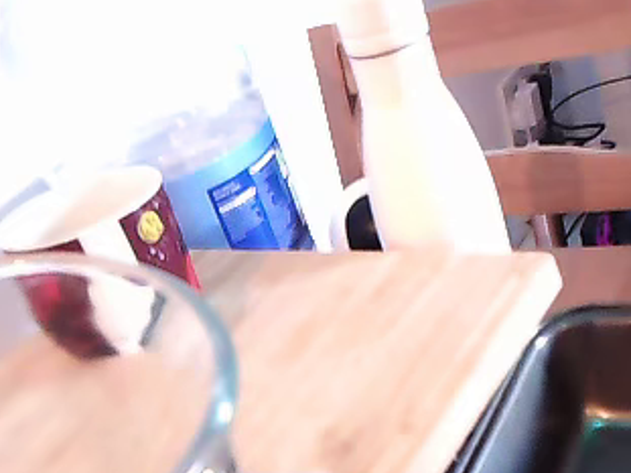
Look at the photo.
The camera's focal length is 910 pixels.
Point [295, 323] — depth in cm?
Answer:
Around 45.8 cm
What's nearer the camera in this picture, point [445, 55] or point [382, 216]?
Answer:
Point [382, 216]
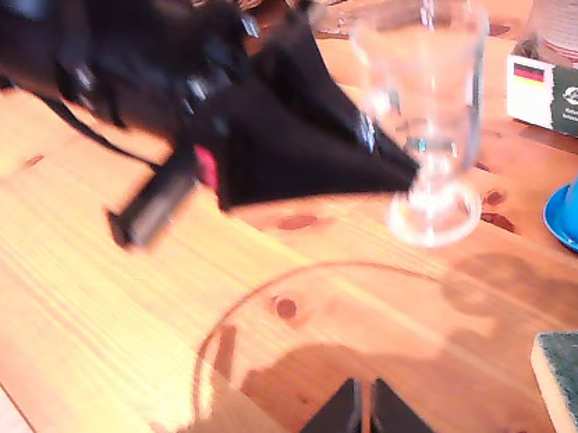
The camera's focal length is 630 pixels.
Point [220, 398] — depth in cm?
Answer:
Around 35.0 cm
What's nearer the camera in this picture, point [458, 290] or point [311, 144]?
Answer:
Point [311, 144]
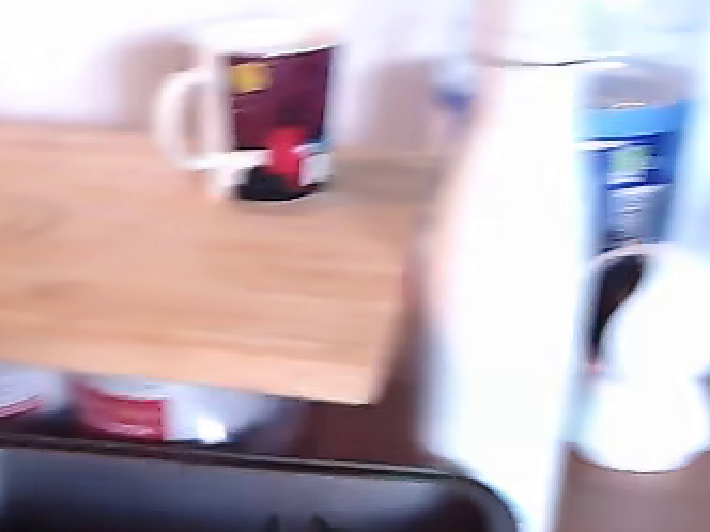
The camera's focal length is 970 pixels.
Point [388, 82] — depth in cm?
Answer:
Around 68.6 cm
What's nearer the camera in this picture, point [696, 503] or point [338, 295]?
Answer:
Point [338, 295]
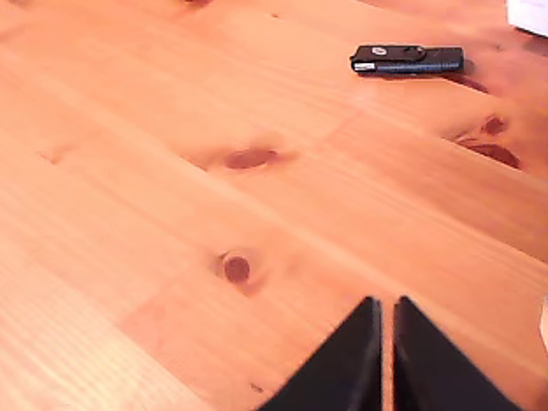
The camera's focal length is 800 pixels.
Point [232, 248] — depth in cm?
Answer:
Around 41.5 cm
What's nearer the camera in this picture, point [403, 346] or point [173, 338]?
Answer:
Point [403, 346]
